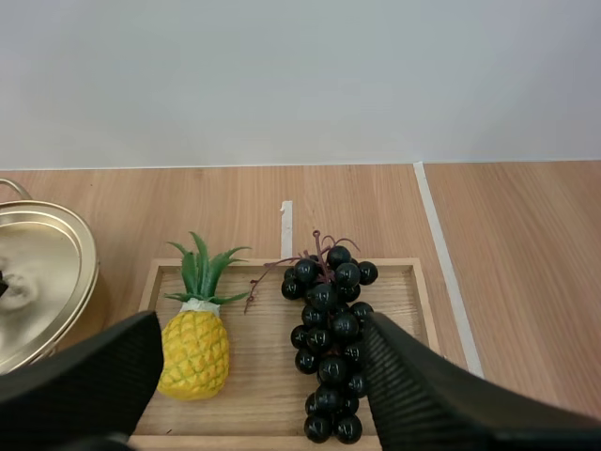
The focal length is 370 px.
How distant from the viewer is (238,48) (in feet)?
1.102

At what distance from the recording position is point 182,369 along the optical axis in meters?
0.257

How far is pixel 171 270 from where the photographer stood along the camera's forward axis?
1.178 feet

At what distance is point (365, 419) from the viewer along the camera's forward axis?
11.22 inches

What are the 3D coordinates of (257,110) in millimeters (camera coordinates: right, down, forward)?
(-49, -127, 393)

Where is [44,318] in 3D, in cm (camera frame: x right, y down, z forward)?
(-19.6, 6.9, 27.4)

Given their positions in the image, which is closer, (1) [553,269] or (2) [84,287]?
(2) [84,287]

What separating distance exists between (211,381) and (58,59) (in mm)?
325

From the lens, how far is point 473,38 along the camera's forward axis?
0.330 m

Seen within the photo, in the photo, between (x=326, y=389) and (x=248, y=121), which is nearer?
(x=326, y=389)

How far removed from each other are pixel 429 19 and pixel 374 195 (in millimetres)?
186

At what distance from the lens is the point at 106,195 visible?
0.438 meters

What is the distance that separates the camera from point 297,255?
15.15 inches

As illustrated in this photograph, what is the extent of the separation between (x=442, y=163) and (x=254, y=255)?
0.861ft

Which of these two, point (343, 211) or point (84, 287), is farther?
point (343, 211)

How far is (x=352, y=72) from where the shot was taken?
35.8cm

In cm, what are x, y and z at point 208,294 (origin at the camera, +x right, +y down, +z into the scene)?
(-7.8, 5.5, 30.2)

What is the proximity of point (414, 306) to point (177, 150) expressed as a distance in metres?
0.321

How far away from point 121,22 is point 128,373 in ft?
1.076

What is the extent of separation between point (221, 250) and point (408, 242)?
0.654 ft

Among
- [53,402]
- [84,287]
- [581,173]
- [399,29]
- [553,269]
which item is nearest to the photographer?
[53,402]

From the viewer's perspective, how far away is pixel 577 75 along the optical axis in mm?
363

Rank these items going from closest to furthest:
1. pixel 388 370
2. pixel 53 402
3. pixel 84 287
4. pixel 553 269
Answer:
1. pixel 53 402
2. pixel 388 370
3. pixel 84 287
4. pixel 553 269
